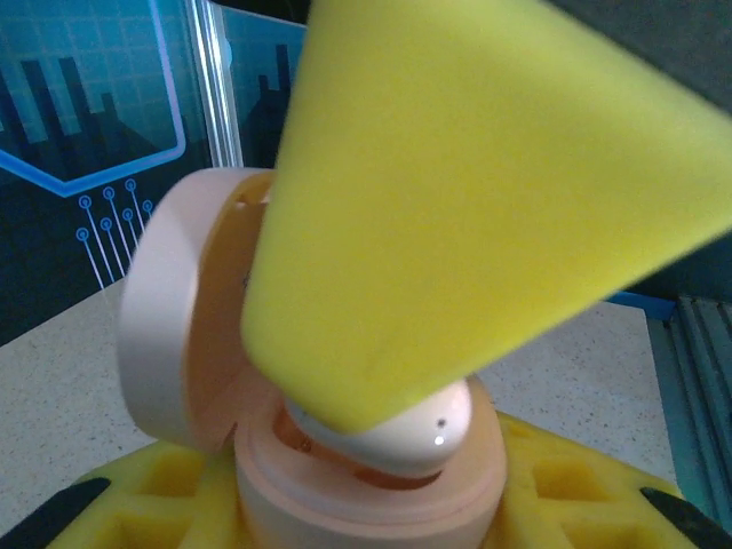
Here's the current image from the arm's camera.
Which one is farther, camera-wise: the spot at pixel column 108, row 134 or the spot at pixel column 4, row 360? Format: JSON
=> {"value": "spot at pixel column 108, row 134"}
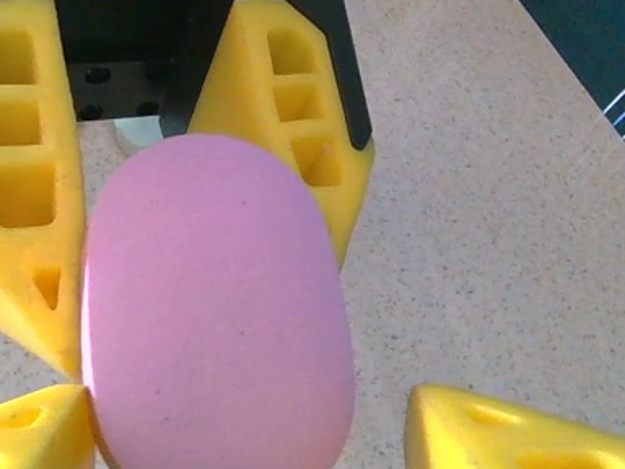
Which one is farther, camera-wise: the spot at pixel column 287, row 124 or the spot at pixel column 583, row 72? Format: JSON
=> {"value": "spot at pixel column 583, row 72"}
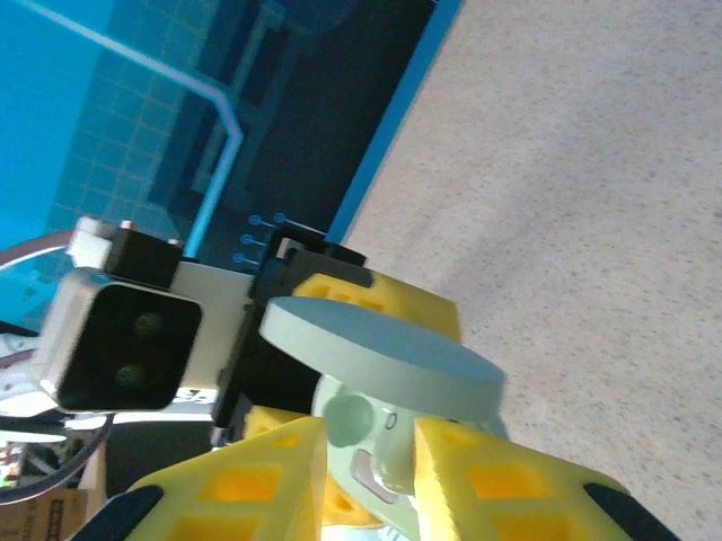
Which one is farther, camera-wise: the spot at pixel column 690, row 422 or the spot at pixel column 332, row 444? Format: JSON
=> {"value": "spot at pixel column 690, row 422"}
